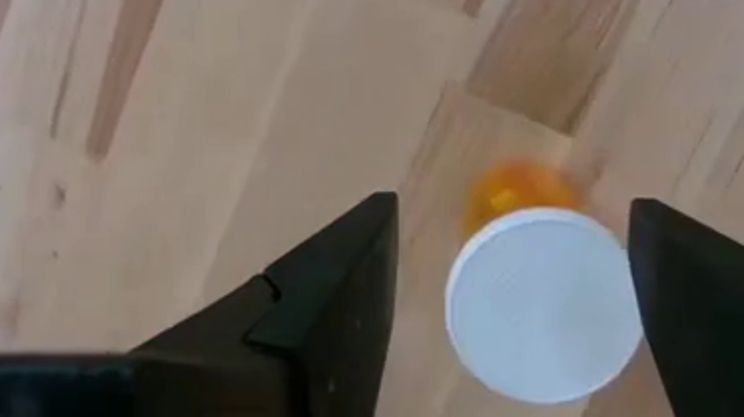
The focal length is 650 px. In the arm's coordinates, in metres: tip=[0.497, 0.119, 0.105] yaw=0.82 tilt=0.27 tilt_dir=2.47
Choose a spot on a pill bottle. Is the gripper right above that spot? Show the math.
Pill bottle: pixel (543, 298)
Where the gripper would land: (505, 154)
Error right in the picture ≈ 0.006 m
Error up in the picture ≈ -0.024 m
Picture right, in the arm's axes = (cos(yaw), sin(yaw)) = (cos(0.82), sin(0.82)) = (0.682, 0.731)
Picture up, in the arm's axes = (-sin(yaw), cos(yaw)) = (-0.731, 0.682)
Move = error right × picture right + error up × picture up = 0.006 × (0.682, 0.731) + (-0.024) × (-0.731, 0.682) = (0.022, -0.012) m
Goal = tip + move = (0.497, 0.119) + (0.022, -0.012) = (0.519, 0.107) m
Distance to move = √(0.022² + (-0.012)²) = 0.025 m
Lined up (within 0.02 m)? 0.025 ≥ 0.02, so no
